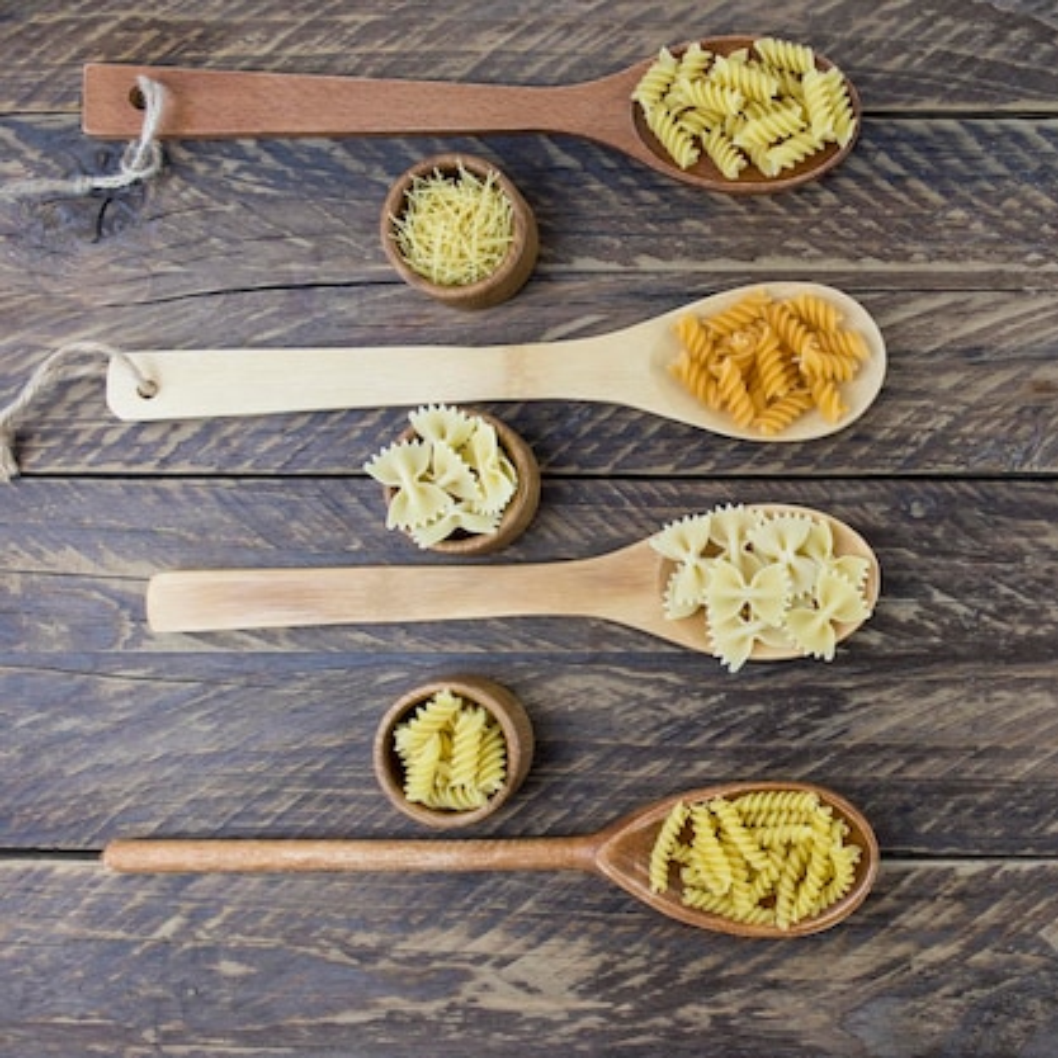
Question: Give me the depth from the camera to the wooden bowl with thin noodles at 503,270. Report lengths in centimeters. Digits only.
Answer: 72.2

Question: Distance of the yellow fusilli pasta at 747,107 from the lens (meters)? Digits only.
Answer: 0.732

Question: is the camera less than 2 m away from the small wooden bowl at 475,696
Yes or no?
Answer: Yes

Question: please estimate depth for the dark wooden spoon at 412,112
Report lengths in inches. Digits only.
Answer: 29.4

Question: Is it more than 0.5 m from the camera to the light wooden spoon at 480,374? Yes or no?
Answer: Yes

